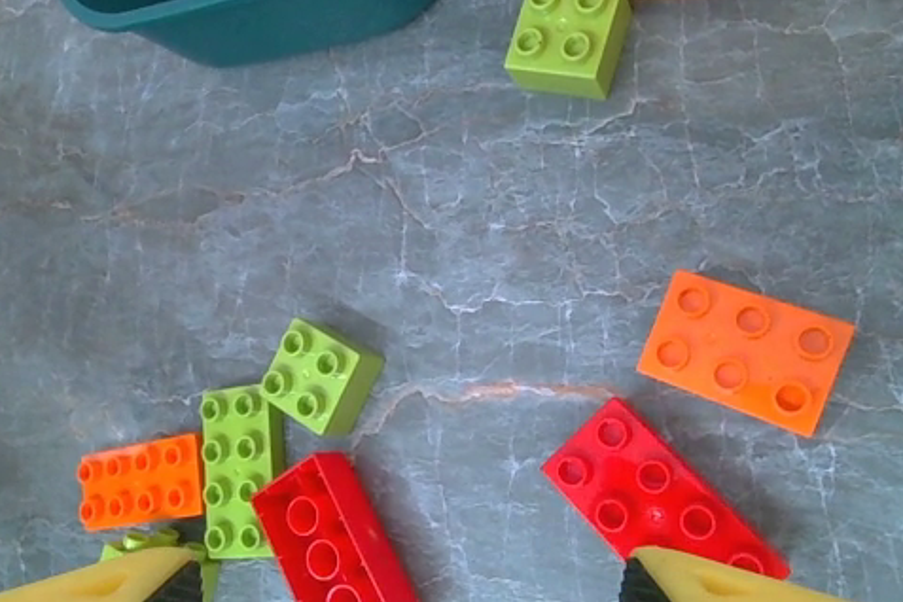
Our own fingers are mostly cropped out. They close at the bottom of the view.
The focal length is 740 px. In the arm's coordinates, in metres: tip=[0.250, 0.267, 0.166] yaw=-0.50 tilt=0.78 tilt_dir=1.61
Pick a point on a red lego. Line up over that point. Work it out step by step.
Red lego: at (637, 491)
Where the gripper would land: (621, 510)
Offset right in the picture ≈ 0.004 m
Offset up in the picture ≈ 0.005 m
Picture right, in the arm's axes = (cos(yaw), sin(yaw)) = (cos(-0.50), sin(-0.50)) = (0.878, -0.479)
Picture up, in the arm's axes = (-sin(yaw), cos(yaw)) = (0.479, 0.878)
Move = offset right × picture right + offset up × picture up = 0.004 × (0.878, -0.479) + 0.005 × (0.479, 0.878) = (0.006, 0.002) m
Goal = tip + move = (0.250, 0.267) + (0.006, 0.002) = (0.256, 0.269) m
Length of the move = √(0.006² + 0.002²) = 0.006 m
Already lined up (within 0.02 m)? 0.006 < 0.02, so yes
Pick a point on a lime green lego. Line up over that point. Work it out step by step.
Lime green lego: at (574, 25)
Where the gripper would land: (621, 510)
Offset right in the picture ≈ -0.005 m
Offset up in the picture ≈ 0.150 m
Picture right, in the arm's axes = (cos(yaw), sin(yaw)) = (cos(-0.50), sin(-0.50)) = (0.878, -0.479)
Picture up, in the arm's axes = (-sin(yaw), cos(yaw)) = (0.479, 0.878)
Move = offset right × picture right + offset up × picture up = -0.005 × (0.878, -0.479) + 0.150 × (0.479, 0.878) = (0.067, 0.134) m
Goal = tip + move = (0.250, 0.267) + (0.067, 0.134) = (0.317, 0.401) m
Length of the move = √(0.067² + 0.134²) = 0.150 m
Already lined up (within 0.02 m)? 0.150 ≥ 0.02, so no
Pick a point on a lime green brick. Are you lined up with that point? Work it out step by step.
Lime green brick: at (241, 424)
Where the gripper would land: (621, 510)
Offset right in the picture ≈ -0.143 m
Offset up in the picture ≈ 0.026 m
Picture right, in the arm's axes = (cos(yaw), sin(yaw)) = (cos(-0.50), sin(-0.50)) = (0.878, -0.479)
Picture up, in the arm's axes = (-sin(yaw), cos(yaw)) = (0.479, 0.878)
Move = offset right × picture right + offset up × picture up = -0.143 × (0.878, -0.479) + 0.026 × (0.479, 0.878) = (-0.113, 0.091) m
Goal = tip + move = (0.250, 0.267) + (-0.113, 0.091) = (0.137, 0.358) m
Length of the move = √((-0.113)² + 0.091²) = 0.145 m
Lined up (within 0.02 m)? 0.145 ≥ 0.02, so no
